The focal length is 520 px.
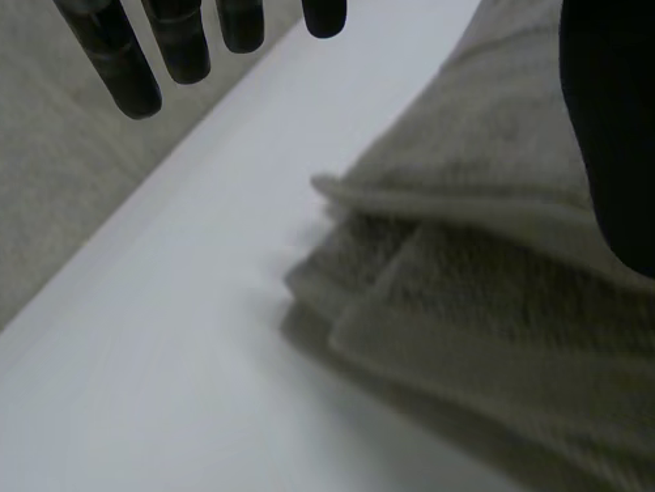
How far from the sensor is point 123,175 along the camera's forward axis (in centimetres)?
62.0

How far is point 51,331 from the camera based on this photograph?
0.44 metres

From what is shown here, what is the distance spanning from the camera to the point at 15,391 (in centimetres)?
39.4

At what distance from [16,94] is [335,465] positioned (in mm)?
558

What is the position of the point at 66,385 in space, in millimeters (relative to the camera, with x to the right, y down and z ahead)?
(-170, 91, 340)

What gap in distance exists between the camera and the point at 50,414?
32.3 cm

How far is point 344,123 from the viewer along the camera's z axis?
0.34 metres

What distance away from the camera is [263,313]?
24.7cm

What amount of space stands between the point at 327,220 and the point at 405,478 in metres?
0.14

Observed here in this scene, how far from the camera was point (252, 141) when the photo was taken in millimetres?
438

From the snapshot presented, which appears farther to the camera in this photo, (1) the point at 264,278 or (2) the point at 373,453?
(1) the point at 264,278

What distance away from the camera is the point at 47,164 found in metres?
0.57

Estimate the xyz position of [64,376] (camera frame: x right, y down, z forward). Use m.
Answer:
(-0.178, 0.088, 0.352)

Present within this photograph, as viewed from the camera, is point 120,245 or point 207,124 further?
point 207,124

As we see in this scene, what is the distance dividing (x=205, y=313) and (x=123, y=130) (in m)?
0.41

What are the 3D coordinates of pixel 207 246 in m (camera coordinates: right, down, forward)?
(-0.080, 0.000, 0.344)

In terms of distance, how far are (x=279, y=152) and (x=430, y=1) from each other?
0.566 feet

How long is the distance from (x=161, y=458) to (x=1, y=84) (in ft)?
1.62

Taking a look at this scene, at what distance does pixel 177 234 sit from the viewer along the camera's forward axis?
1.311ft

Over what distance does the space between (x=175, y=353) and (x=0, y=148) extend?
41.5 cm

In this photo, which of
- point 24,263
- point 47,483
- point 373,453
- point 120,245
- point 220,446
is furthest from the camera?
point 24,263

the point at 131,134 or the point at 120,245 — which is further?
the point at 131,134

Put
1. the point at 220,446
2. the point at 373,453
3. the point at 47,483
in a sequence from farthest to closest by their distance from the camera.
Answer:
the point at 47,483, the point at 220,446, the point at 373,453
